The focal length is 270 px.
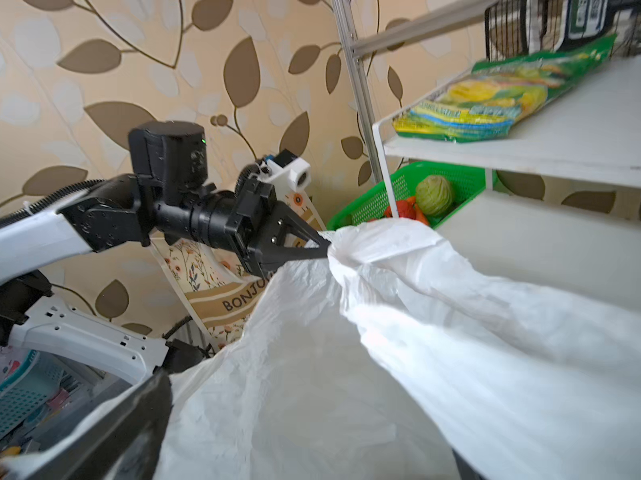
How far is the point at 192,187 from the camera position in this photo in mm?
284

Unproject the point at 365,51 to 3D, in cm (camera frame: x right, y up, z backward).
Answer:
(12.3, 48.6, -73.2)

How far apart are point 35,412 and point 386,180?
99.7 cm

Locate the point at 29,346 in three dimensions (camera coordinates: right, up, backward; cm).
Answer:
(-39.6, -13.5, -34.9)

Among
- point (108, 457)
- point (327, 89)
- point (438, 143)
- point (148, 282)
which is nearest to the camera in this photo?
point (108, 457)

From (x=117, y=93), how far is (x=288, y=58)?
415mm

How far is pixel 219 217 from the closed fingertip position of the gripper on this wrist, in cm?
22.6

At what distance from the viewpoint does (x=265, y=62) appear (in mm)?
679

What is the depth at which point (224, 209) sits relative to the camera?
0.29m

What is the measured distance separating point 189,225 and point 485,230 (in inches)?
15.93

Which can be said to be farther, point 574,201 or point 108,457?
point 574,201

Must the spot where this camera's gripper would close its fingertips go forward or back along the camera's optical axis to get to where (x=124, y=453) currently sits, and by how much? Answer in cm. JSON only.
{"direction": "back", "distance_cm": 2.6}

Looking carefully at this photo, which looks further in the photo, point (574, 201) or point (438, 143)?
point (574, 201)

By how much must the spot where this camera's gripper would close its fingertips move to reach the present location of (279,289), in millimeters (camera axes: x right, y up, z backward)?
(-35, 1, -175)

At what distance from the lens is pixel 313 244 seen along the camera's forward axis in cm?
30.0

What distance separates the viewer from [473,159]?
0.796ft

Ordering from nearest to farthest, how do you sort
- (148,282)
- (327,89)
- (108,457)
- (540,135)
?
(108,457) → (540,135) → (148,282) → (327,89)

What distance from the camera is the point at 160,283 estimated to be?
714 mm

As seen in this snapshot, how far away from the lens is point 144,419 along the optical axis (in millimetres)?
77

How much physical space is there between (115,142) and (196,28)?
0.988ft

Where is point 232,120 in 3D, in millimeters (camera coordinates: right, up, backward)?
(-228, 291, -679)

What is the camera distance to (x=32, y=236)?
10.94 inches

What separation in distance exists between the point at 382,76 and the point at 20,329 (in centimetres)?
89.0

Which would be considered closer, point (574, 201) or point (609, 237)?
point (609, 237)

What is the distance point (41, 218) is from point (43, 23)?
0.45 m

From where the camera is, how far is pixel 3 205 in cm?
50.3

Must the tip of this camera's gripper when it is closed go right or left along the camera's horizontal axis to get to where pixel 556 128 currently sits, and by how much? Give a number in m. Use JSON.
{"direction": "right", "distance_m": 0.194}
